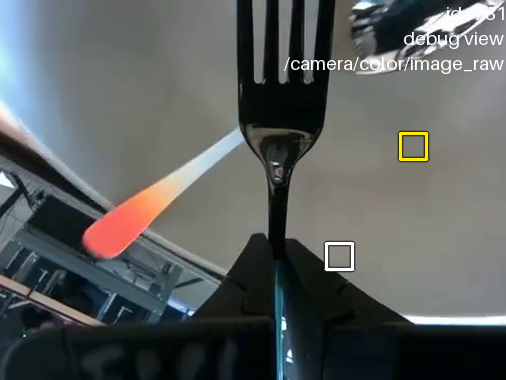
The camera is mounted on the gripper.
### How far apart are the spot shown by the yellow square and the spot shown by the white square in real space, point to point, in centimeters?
5.2 centimeters

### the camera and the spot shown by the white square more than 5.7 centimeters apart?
yes

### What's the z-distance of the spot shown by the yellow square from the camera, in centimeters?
13.5 centimeters

